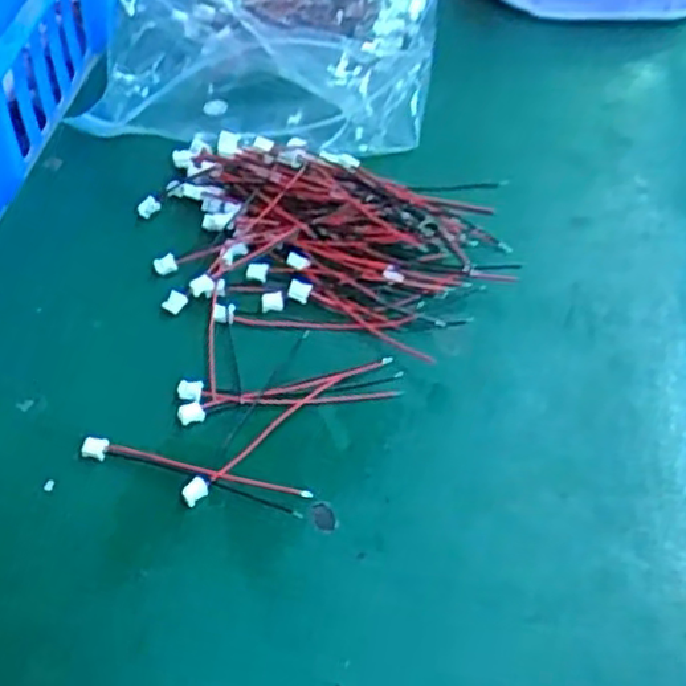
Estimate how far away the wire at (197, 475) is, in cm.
26.2
